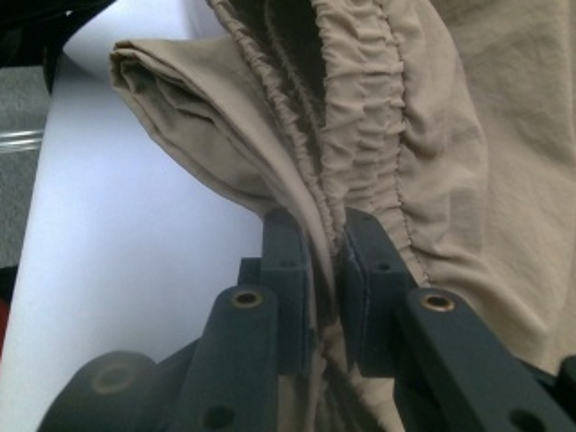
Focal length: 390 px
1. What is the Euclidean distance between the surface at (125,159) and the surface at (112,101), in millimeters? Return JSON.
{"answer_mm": 61}
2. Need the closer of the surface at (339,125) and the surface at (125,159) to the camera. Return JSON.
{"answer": "surface at (339,125)"}
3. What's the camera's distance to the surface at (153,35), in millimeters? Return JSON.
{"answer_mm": 335}
